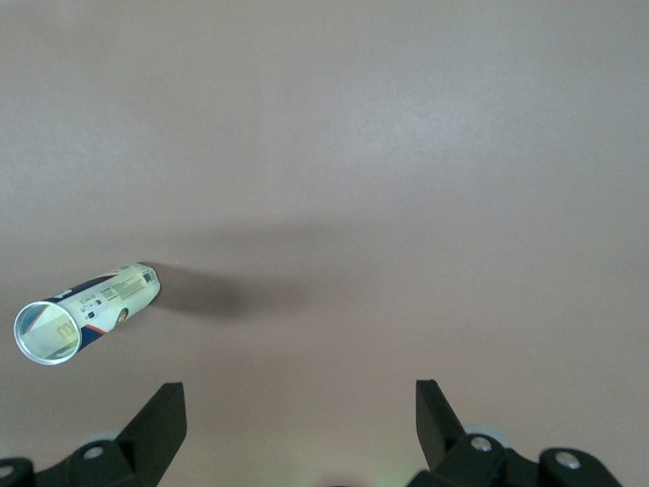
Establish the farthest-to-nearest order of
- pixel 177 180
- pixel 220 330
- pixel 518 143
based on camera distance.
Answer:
pixel 220 330
pixel 177 180
pixel 518 143

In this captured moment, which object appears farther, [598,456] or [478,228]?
[598,456]

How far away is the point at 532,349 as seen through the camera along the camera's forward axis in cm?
62.2

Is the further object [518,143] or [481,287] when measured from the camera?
[481,287]

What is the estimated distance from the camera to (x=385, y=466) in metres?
0.677

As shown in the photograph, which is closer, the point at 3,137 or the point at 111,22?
the point at 111,22

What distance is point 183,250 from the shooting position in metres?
0.626

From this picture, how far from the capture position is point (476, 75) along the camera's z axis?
1.811ft

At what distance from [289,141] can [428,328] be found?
363mm

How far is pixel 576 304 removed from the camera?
0.604m

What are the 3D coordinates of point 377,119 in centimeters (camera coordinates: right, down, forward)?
(7.4, -18.3, 57.1)

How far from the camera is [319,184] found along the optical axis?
0.594 m

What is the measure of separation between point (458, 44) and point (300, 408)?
0.617 metres

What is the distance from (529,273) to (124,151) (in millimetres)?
653

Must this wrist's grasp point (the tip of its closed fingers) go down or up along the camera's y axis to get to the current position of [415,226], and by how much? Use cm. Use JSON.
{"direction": "up", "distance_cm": 8.8}

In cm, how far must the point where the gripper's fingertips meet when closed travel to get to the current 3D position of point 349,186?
45.5

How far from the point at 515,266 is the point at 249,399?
1.592 feet

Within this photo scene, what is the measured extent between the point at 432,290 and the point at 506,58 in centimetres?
35.1

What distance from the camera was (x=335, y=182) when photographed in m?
0.592

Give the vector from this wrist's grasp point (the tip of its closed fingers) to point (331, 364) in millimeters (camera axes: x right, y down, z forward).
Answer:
(18, 138, 484)

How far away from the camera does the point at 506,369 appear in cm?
63.1

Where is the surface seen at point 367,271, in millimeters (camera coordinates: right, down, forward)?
(64, 41, 614)

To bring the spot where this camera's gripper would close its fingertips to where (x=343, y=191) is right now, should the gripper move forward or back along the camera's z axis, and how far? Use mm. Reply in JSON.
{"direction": "forward", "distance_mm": 430}

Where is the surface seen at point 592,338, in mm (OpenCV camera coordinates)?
(419, 147, 612)

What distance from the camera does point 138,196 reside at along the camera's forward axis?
0.614 meters

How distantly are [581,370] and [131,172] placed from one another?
77.9 centimetres

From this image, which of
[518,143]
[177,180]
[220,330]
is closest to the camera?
[518,143]
